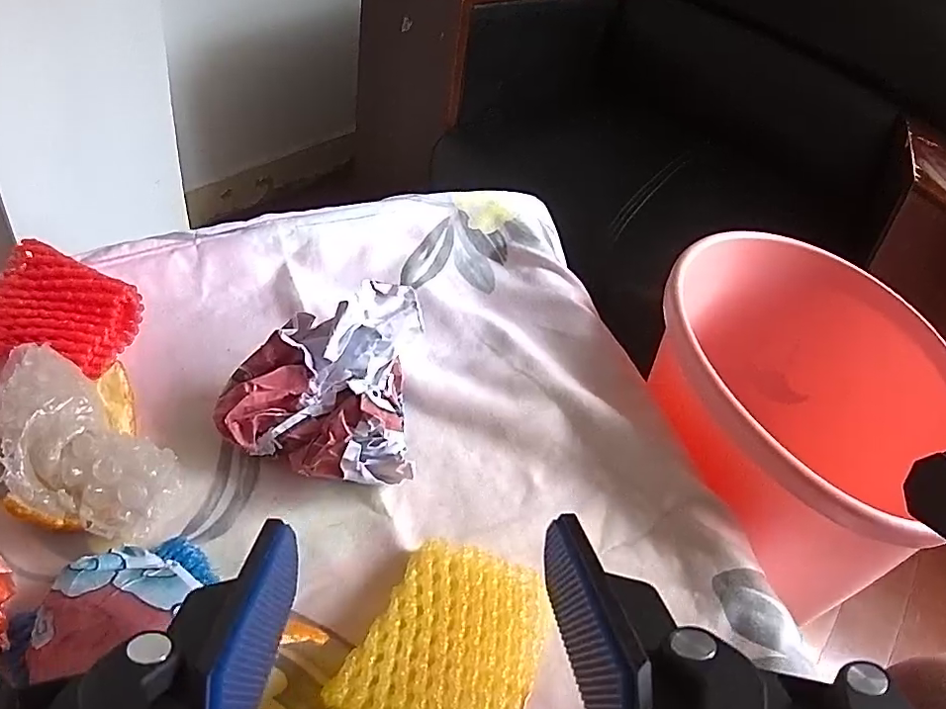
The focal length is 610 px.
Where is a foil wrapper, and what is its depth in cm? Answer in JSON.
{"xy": [317, 400], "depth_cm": 24.0}
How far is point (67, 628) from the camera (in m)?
0.147
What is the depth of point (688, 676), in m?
0.069
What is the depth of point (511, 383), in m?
0.277
